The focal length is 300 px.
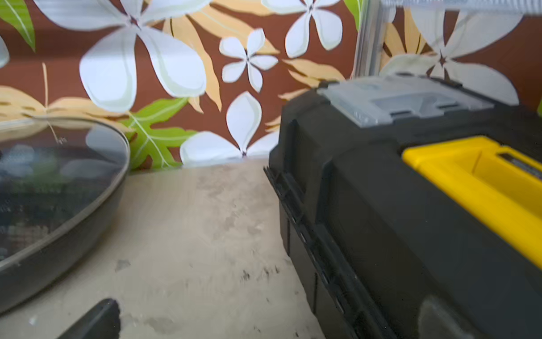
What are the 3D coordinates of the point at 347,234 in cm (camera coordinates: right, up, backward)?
(5.0, -3.9, -20.4)

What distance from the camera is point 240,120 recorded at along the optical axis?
0.546 metres

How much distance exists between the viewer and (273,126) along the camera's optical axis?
56.9 cm

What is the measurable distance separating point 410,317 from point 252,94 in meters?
0.431

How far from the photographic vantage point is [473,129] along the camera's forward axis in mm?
215

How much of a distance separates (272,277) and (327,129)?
18.0 centimetres

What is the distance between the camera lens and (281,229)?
0.367 metres

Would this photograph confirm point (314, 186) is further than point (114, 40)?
No

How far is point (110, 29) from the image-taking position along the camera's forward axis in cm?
42.2

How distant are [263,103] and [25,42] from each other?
36.2 centimetres

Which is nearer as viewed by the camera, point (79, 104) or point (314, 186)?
point (314, 186)

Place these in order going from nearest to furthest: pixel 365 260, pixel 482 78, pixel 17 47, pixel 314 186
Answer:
1. pixel 365 260
2. pixel 314 186
3. pixel 482 78
4. pixel 17 47

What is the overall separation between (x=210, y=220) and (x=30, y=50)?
0.344 metres

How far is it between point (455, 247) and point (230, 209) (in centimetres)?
32.4

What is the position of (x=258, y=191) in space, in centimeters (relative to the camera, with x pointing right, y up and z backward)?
(-2.0, -2.9, -46.7)

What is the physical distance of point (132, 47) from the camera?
0.441m

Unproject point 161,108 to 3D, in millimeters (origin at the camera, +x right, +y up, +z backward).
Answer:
(-185, 98, -499)

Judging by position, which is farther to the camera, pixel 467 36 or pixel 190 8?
pixel 190 8

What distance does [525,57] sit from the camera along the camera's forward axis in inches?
11.21

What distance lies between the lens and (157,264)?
0.352m

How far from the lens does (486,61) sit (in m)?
0.324

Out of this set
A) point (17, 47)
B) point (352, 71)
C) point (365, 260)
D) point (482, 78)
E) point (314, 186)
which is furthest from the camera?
point (352, 71)

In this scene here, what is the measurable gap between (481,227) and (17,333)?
379mm
